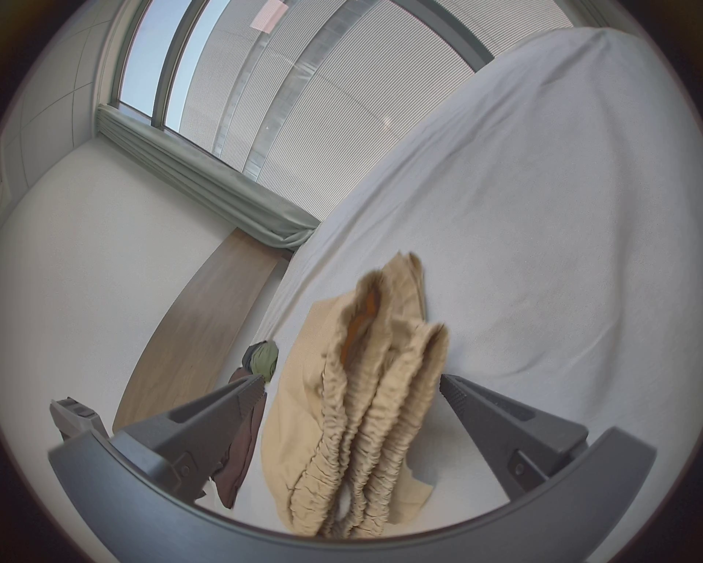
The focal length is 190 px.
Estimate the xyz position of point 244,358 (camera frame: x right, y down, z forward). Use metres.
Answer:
(-0.343, 0.245, 0.540)

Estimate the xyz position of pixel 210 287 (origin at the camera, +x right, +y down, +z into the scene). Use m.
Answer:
(-0.801, 0.029, 0.935)

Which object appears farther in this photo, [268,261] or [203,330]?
[268,261]

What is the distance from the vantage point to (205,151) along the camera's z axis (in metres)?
0.957

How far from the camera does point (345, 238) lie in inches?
18.90

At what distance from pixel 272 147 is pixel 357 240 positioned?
103.3cm

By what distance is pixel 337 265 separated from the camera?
1.372ft

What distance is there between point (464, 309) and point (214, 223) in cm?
154.8

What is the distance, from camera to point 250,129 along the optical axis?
871mm

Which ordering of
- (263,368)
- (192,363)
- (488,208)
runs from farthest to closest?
(192,363), (263,368), (488,208)

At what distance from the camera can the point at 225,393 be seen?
64mm

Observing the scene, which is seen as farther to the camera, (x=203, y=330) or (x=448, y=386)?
(x=203, y=330)

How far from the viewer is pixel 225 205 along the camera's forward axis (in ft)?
3.492

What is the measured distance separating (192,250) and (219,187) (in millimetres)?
441

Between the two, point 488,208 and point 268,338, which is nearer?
point 488,208

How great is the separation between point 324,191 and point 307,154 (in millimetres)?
248

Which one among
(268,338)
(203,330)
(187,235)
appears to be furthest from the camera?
(187,235)

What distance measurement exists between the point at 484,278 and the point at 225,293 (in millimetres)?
1187

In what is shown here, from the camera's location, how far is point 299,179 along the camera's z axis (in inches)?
42.85

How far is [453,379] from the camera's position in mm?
81

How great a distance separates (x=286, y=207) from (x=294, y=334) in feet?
3.262

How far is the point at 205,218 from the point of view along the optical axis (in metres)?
1.130

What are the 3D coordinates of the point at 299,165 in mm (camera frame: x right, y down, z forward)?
(-315, -706, 1027)
